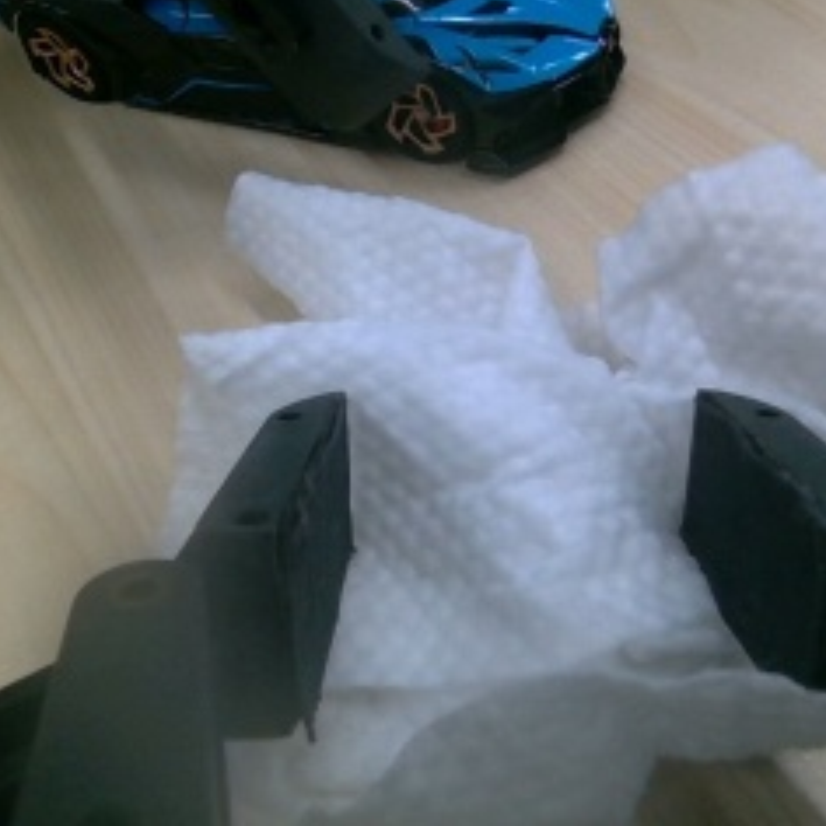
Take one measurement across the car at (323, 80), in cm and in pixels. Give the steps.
Physical size ≈ 13.6 cm
Opposite edges: (43, 80), (617, 80)
Size in the image = 617 - 43 = 574 px
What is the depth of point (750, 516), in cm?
7.8
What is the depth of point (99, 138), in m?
0.18
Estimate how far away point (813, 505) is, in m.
0.07
